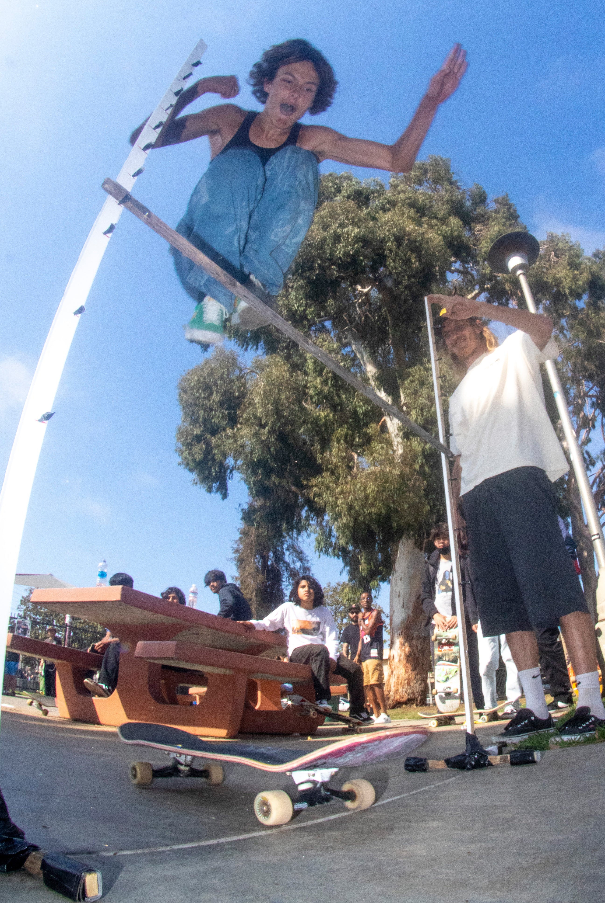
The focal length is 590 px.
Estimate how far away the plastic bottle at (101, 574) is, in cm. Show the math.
Opposite edges: (103, 559), (101, 586)
Actual size: about 15.9 cm
Size in the image = sqrt((103 - 101)^2 + (586 - 559)^2) = 27 px
Distance from the camera = focal length * actual size / size in the image = 590 * 15.9 / 27 = 347.4 cm
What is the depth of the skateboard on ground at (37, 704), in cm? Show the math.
Opposite edges: (22, 693), (49, 710)
Actual size: about 16.2 cm
Size in the image = sqrt((49 - 22)^2 + (710 - 693)^2) = 32 px
Distance from the camera = focal length * actual size / size in the image = 590 * 16.2 / 32 = 298.7 cm
